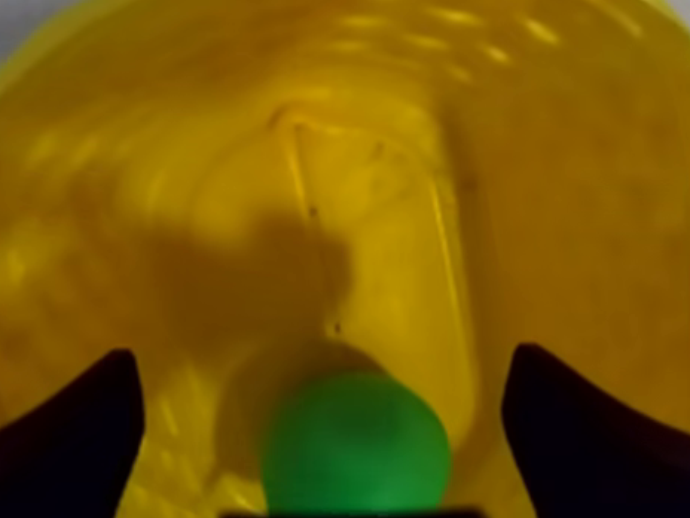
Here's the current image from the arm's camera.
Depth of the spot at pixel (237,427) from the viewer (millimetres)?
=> 220 millimetres
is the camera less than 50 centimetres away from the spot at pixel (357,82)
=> yes
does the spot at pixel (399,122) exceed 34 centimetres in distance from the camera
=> no
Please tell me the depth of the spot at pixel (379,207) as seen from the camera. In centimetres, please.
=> 20.9 centimetres
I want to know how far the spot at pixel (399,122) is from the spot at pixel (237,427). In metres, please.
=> 0.133 metres
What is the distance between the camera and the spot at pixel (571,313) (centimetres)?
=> 18.3 centimetres
